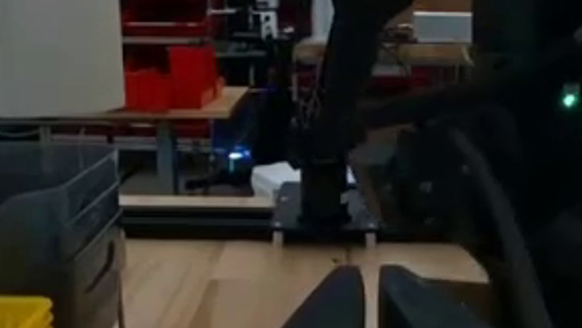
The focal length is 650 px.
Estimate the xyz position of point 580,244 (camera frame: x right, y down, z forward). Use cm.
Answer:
(10.0, 2.8, 21.8)

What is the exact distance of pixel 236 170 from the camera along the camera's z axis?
10.465 ft

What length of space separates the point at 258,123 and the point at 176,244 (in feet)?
7.712

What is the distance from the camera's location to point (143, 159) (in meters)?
3.632

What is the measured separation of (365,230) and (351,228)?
17 millimetres

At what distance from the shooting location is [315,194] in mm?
765

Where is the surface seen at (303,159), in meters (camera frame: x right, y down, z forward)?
(0.015, -0.004, 0.756)

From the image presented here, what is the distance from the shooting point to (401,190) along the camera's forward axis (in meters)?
0.260

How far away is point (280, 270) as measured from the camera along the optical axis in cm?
68.7

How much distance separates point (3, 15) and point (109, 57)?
102 mm

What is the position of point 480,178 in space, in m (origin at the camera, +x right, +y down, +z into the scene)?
(0.078, 0.006, 0.264)

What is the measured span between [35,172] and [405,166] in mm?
328

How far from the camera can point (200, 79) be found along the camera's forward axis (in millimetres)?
2390

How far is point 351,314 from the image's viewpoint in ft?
0.273

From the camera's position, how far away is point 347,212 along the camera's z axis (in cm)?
78.1

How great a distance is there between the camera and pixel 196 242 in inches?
30.53

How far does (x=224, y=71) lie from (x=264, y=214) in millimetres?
2503
